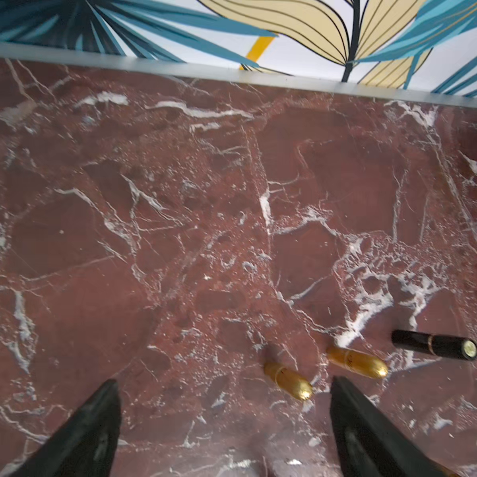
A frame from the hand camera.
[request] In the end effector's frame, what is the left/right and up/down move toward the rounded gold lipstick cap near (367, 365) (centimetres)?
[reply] The in-plane displacement from the gripper axis to the rounded gold lipstick cap near (367, 365) amounts to 12.5 cm right and 11.1 cm down.
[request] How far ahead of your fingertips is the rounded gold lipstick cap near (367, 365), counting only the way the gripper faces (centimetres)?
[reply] Depth-wise, along the approach, the rounded gold lipstick cap near (367, 365) lies in front of the fingers by 9.9 cm.
